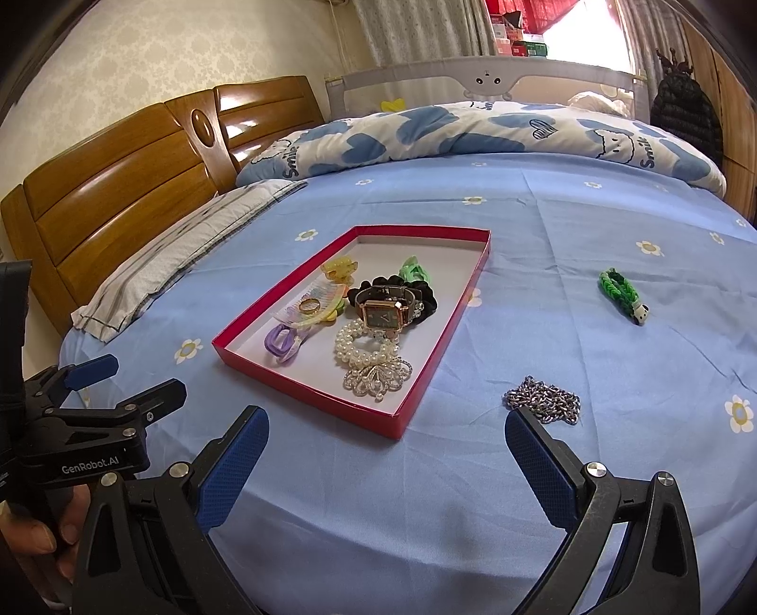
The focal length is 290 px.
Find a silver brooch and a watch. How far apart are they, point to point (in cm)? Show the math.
Silver brooch: pixel (372, 381), depth ≈ 21.9 cm
Watch: pixel (384, 308), depth ≈ 23.1 cm
Gap across the image ≈ 5.6 cm
Depth gap = 23.1 - 21.9 = 1.2 cm
Distance = √(gap across the image² + depth gap²) = √(5.6² + 1.2²) = 5.7 cm
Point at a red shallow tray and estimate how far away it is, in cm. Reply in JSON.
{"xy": [350, 408], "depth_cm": 17.7}
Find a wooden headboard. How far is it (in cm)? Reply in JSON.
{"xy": [156, 184], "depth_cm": 70.5}
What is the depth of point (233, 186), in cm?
101.4
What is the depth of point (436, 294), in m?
0.300
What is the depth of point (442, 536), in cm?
12.4
